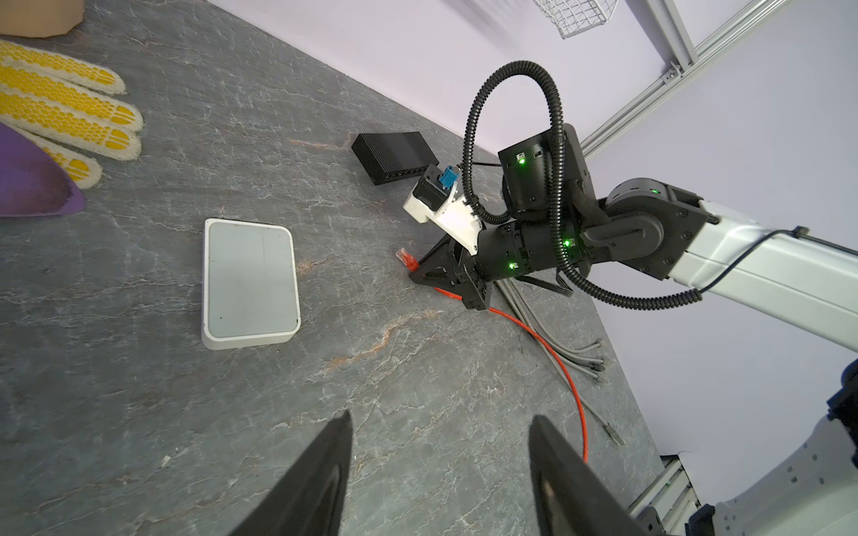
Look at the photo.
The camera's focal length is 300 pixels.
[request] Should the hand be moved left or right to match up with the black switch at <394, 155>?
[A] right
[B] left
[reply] B
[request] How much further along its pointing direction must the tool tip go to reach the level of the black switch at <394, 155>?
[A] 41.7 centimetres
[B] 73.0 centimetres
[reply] A
